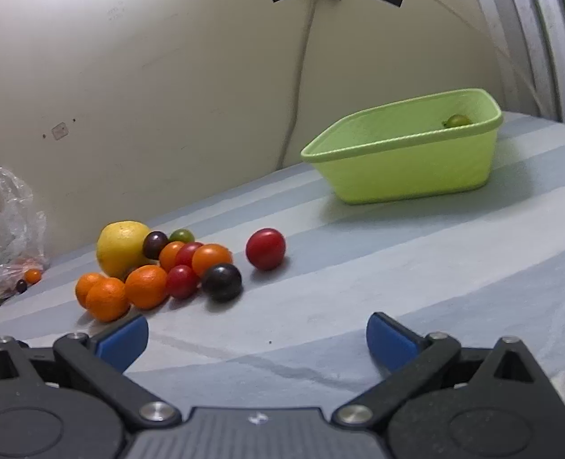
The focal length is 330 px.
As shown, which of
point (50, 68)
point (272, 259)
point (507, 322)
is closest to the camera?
point (507, 322)

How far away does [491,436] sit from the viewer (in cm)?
4.3

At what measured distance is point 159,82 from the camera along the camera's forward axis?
0.45m

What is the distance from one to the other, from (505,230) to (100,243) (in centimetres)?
34.4

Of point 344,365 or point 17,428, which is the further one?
point 344,365

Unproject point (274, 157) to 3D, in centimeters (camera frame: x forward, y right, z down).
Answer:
(50.9, -1.1, -11.1)

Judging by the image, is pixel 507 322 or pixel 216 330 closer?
pixel 507 322

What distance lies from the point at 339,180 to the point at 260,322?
134 millimetres

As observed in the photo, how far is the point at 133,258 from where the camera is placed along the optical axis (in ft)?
0.98

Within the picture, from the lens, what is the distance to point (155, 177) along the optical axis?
52.0cm

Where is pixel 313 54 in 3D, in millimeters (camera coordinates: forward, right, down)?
(440, 49, -255)

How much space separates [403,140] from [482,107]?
144 millimetres

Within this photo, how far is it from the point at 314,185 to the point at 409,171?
148 millimetres

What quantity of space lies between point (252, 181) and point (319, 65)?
7.95 inches

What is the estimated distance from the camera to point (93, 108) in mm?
463

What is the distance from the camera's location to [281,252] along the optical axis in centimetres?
23.2

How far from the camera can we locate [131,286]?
0.807 ft

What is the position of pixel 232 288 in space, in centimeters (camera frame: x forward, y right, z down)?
(21.8, -3.3, 3.9)

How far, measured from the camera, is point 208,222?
15.41 inches

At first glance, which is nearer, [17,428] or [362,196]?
[17,428]

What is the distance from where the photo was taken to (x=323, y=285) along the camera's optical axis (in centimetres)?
20.1

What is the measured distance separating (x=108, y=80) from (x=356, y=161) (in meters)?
0.43

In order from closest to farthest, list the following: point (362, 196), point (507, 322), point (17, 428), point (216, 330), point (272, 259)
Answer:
point (17, 428) < point (507, 322) < point (216, 330) < point (272, 259) < point (362, 196)
